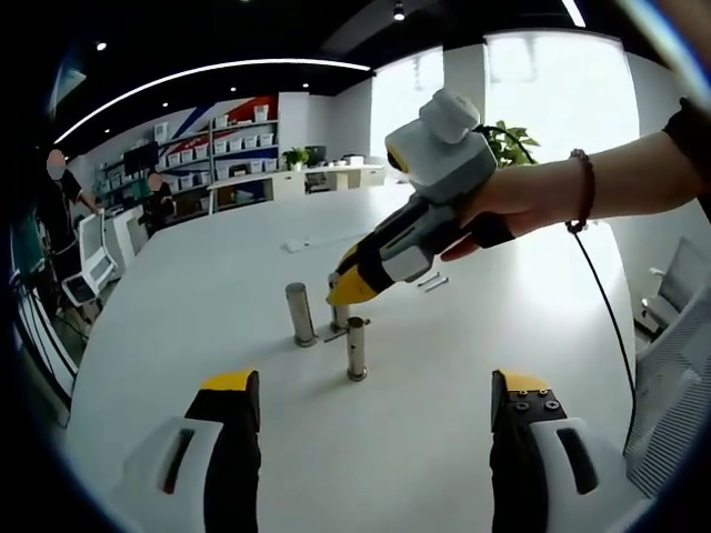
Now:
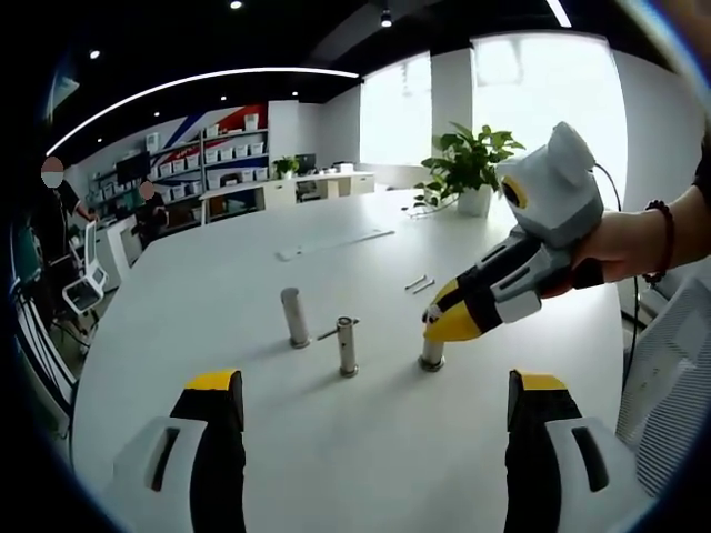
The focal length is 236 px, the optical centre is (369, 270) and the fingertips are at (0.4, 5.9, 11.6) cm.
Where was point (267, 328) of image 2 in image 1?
[271, 324]
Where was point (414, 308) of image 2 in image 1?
[426, 306]
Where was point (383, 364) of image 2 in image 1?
[393, 366]
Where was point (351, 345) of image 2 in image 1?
[361, 348]
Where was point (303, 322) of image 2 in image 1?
[309, 319]
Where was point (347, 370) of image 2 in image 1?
[355, 373]
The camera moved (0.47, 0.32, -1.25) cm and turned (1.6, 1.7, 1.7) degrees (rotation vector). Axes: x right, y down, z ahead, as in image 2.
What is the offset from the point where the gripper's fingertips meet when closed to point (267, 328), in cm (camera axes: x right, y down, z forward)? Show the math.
In image 1: (271, 324)
Lens distortion: small
With the camera's turn undone = (271, 324) rotated by (-1.6, -1.7, -1.7) degrees = (264, 335)
Disparity in y = 335 - 328 = 7 px, too small to triangulate
Depth ≈ 26.7 cm
Right of the camera ≈ -12.7 cm
Down from the camera ≈ 7.2 cm
Offset = (right, down, depth) - fingertips = (-12.7, 7.2, 26.7) - (0.4, 5.9, 11.6) = (-13.1, 1.3, 15.1) cm
Would closing now pinch that exact spot? no
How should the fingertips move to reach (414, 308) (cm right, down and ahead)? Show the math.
In image 1: (426, 306)
Lens distortion: small
With the camera's turn undone = (426, 306) rotated by (-1.6, -1.7, -1.7) degrees = (420, 311)
Disparity in x = 420 - 414 = 6 px, too small to triangulate
Depth ≈ 30.7 cm
Right of the camera ≈ 6.0 cm
Down from the camera ≈ 5.0 cm
Offset = (right, down, depth) - fingertips = (6.0, 5.0, 30.7) - (0.4, 5.9, 11.6) = (5.6, -0.9, 19.1) cm
Would closing now pinch that exact spot? no
